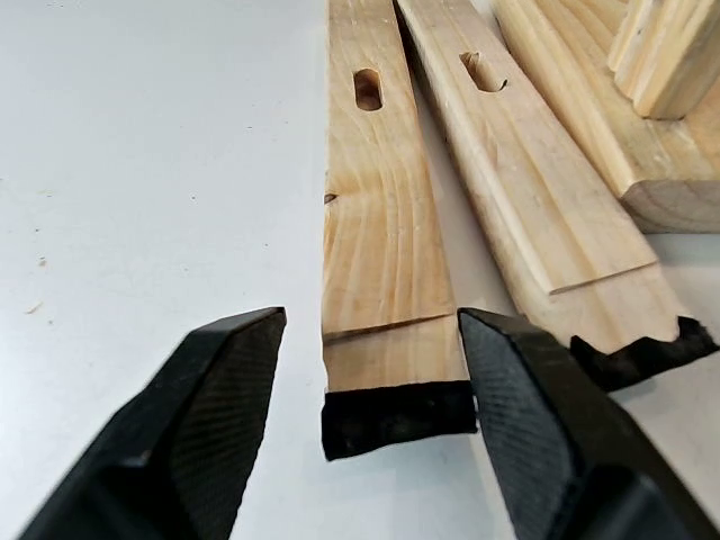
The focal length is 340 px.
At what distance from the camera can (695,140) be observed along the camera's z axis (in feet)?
0.372

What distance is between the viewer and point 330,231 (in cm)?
10.6

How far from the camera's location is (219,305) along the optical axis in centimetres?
11.1

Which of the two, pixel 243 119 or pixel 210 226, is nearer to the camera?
pixel 210 226

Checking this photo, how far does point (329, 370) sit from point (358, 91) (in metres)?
0.123

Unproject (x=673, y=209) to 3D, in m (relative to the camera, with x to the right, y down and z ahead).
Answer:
(0.104, -0.029, 0.115)

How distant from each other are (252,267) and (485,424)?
0.289 feet

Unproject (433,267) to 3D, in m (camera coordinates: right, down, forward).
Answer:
(0.019, -0.008, 0.098)

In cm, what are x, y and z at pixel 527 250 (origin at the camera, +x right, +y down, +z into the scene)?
(4.6, -1.3, 9.8)

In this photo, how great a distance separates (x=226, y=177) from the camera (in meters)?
0.143

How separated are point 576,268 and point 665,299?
0.024 meters

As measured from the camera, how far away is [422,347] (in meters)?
0.089

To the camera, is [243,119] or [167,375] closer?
[167,375]

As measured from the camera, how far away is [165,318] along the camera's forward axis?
0.359ft

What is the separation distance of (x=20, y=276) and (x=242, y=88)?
0.424 ft

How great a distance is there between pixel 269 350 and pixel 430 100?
14.0 centimetres

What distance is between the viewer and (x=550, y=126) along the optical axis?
4.87 inches

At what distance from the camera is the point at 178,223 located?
131 millimetres

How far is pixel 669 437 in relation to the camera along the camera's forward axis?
0.289 ft

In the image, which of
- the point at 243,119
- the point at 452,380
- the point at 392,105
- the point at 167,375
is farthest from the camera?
the point at 243,119

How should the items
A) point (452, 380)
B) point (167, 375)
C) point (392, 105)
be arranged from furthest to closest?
point (392, 105)
point (452, 380)
point (167, 375)

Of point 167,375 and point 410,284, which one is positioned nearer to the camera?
point 167,375

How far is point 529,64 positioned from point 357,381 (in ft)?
0.552
